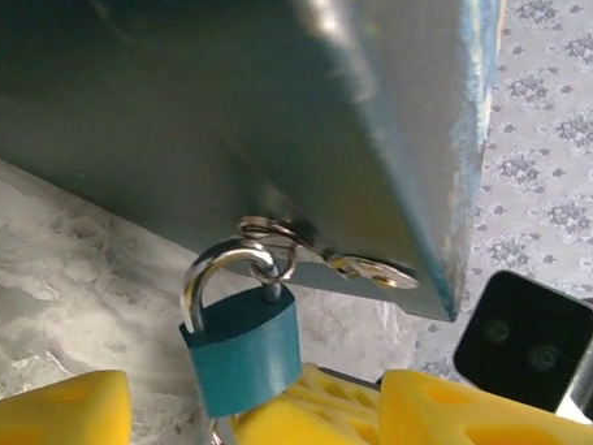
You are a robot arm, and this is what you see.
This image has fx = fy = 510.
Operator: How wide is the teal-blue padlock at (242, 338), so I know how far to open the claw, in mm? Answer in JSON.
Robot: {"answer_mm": 22}
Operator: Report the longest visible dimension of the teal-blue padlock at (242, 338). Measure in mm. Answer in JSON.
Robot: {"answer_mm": 32}
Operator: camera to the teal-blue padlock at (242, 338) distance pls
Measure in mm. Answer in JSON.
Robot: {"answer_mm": 96}
